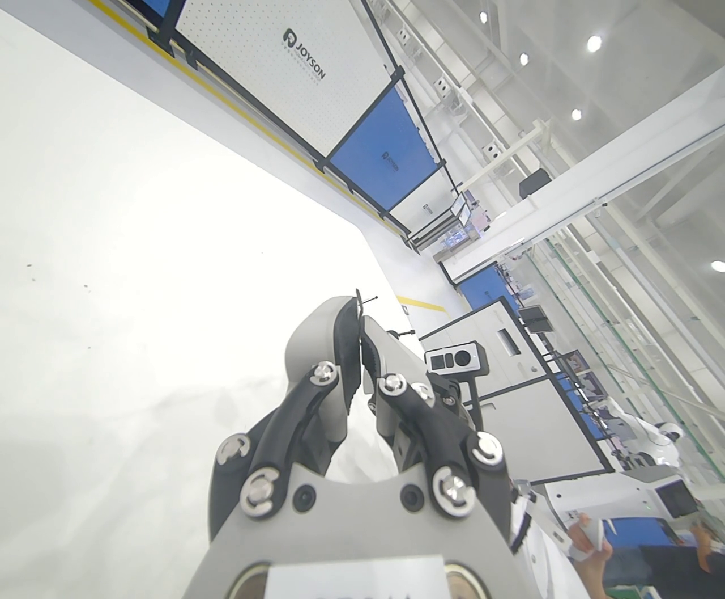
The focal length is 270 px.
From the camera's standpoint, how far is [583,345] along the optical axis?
395.2cm

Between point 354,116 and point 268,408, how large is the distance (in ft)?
8.248

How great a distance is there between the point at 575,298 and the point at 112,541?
5.357m

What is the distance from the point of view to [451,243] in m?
4.006

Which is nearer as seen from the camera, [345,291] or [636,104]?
[345,291]

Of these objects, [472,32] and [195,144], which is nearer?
[195,144]

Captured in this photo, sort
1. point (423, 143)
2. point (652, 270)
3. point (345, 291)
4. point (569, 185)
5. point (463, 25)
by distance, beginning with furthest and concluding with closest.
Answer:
1. point (463, 25)
2. point (652, 270)
3. point (569, 185)
4. point (423, 143)
5. point (345, 291)

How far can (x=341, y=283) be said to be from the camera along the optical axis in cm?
50.7

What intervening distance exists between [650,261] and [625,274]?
0.364m

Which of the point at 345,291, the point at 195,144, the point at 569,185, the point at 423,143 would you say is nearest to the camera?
the point at 195,144

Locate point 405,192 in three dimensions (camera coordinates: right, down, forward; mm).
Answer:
(569, -1499, 3098)

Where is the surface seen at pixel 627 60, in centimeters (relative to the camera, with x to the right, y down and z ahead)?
(279.0, -265.3, 245.2)

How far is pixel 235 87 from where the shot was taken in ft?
5.398

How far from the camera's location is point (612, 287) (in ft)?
12.682

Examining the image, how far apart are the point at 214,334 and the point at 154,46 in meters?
2.080

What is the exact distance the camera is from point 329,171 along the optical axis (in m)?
2.474

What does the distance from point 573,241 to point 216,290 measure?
5381mm

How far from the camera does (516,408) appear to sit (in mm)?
1005

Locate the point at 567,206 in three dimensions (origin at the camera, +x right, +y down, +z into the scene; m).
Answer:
(2.495, -1.317, 3.024)

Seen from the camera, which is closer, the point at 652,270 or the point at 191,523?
the point at 191,523

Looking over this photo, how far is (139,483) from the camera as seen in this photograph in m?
0.159

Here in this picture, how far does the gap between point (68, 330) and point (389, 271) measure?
2457 mm

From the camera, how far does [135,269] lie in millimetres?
220
